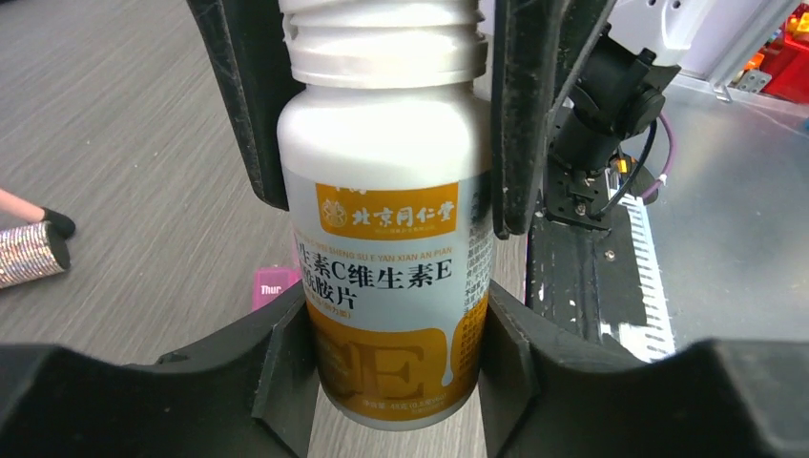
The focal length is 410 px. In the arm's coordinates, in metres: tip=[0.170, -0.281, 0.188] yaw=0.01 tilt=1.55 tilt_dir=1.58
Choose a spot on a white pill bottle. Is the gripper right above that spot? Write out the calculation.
White pill bottle: at (383, 128)
Going straight down, the gripper lands at: (368, 415)
Gap right in the image ~ -0.010 m (measured parallel to the ground, though from here the point appears right of the landing spot)
Gap up in the image ~ -0.021 m (measured parallel to the ground, though from here the point appears above the landing spot)
Image right, in the arm's axes = (cos(yaw), sin(yaw)) = (cos(0.01), sin(0.01)) = (1.000, 0.010)
Image up, in the arm's axes = (-sin(yaw), cos(yaw)) = (-0.010, 1.000)
Move = gap right * image right + gap up * image up = -0.010 * (1.000, 0.010) + (-0.021) * (-0.010, 1.000) = (-0.010, -0.021) m
New position = tip + move = (0.170, -0.281) + (-0.010, -0.021) = (0.160, -0.302) m
Distance to move = sqrt((-0.010)**2 + (-0.021)**2) = 0.023 m
Lined up (within 0.02 m)? 0.023 >= 0.02, so no
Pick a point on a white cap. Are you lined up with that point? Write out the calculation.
White cap: at (363, 43)
Going straight down, the gripper lands at: (368, 415)
Gap right in the image ~ -0.015 m
Gap up in the image ~ -0.013 m (measured parallel to the ground, though from here the point appears above the landing spot)
Image right, in the arm's axes = (cos(yaw), sin(yaw)) = (cos(0.01), sin(0.01)) = (1.000, 0.010)
Image up, in the arm's axes = (-sin(yaw), cos(yaw)) = (-0.010, 1.000)
Move = gap right * image right + gap up * image up = -0.015 * (1.000, 0.010) + (-0.013) * (-0.010, 1.000) = (-0.015, -0.013) m
New position = tip + move = (0.170, -0.281) + (-0.015, -0.013) = (0.155, -0.294) m
Distance to move = sqrt((-0.015)**2 + (-0.013)**2) = 0.01985 m
Lined up (within 0.02 m)? 0.01985 < 0.02, so yes
